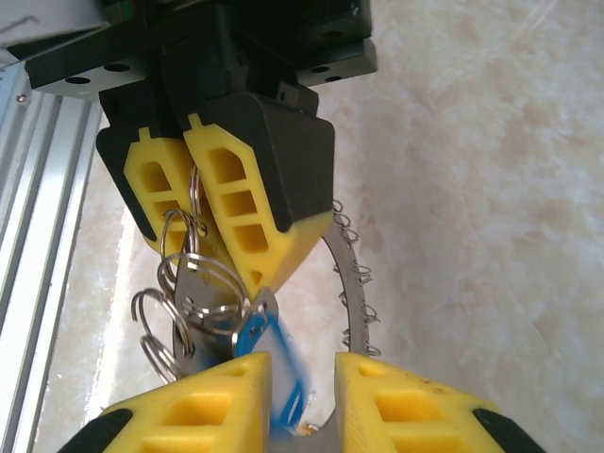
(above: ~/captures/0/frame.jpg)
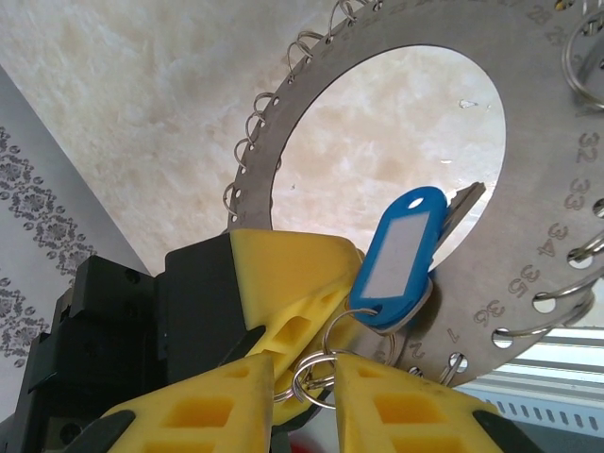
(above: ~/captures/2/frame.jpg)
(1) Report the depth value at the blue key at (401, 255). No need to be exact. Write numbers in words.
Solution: Ninety-seven millimetres
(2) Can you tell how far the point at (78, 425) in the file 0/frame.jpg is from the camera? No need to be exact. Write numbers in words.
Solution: Two hundred eighty-eight millimetres
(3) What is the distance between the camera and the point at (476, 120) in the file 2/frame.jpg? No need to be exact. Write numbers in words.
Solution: Two hundred forty-eight millimetres
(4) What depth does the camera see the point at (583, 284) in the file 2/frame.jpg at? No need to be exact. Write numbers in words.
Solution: Seventy-one millimetres
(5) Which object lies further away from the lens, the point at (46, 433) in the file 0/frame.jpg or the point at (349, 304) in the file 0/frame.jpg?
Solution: The point at (46, 433) in the file 0/frame.jpg
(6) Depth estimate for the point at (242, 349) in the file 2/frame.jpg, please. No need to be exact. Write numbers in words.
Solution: One hundred millimetres
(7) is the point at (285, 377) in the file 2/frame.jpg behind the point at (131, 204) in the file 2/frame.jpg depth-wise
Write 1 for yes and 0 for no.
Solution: 0
